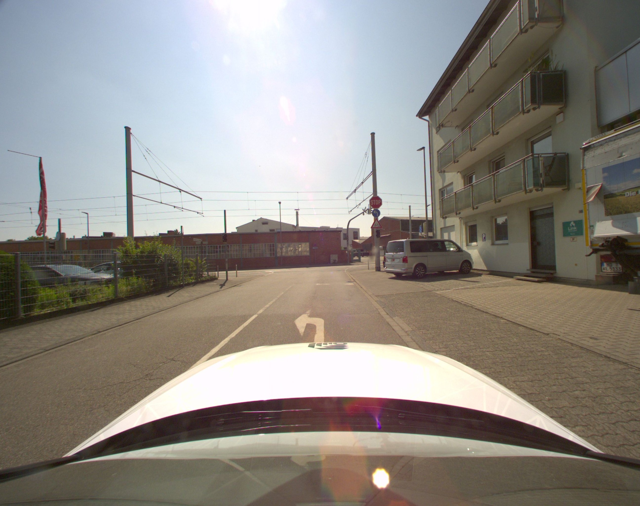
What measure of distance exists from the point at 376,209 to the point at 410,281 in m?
7.39

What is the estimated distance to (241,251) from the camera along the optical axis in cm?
3552

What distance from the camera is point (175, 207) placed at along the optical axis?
63.4 ft

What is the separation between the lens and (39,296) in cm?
644

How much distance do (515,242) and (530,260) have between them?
100 centimetres

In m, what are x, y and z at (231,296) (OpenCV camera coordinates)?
(-3.64, 1.72, 9.42)

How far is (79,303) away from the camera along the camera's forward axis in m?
7.17

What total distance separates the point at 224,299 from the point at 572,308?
951 cm

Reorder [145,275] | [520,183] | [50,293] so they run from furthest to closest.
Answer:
[145,275] > [520,183] > [50,293]

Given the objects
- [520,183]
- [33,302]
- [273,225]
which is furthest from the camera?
[273,225]

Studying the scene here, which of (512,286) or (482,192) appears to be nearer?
(512,286)

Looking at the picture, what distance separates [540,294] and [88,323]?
11.7 m

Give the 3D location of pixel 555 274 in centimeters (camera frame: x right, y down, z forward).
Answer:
(835, 81, 865)

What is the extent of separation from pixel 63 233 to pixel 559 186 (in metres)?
26.3

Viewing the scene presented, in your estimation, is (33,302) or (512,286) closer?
(33,302)

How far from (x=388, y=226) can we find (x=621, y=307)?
4862cm

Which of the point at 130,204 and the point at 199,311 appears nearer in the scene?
the point at 199,311

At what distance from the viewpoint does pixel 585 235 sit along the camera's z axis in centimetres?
538

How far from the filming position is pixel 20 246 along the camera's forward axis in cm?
3731

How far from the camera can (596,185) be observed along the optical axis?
17.0 ft

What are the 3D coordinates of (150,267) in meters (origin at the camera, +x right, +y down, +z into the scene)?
(-7.74, 0.72, 10.65)

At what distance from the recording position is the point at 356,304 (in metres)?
7.10

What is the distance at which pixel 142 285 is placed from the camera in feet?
31.0
